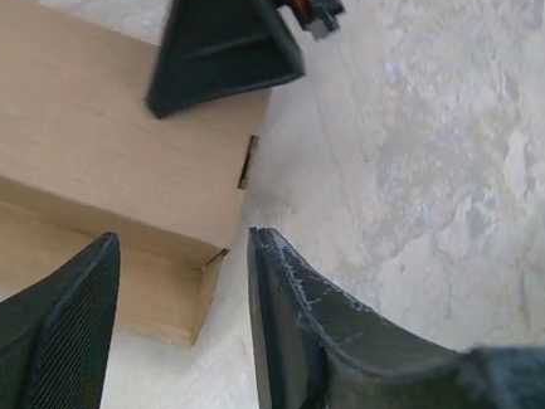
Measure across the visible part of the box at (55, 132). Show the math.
True span ≈ 13.5 cm
Endpoints: (1, 287), (94, 25)
Apparent span = sqrt((94 - 1)^2 + (287 - 25)^2) = 278 px
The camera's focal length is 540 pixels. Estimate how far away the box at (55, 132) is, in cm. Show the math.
Depth = focal length * true span / apparent span = 540 * 13.5 / 278 = 26.2 cm
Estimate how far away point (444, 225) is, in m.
0.340
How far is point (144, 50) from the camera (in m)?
0.276
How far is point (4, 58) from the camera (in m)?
0.258
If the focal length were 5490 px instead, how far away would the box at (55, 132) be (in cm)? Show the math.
Depth = focal length * true span / apparent span = 5490 * 13.5 / 278 = 266.6 cm
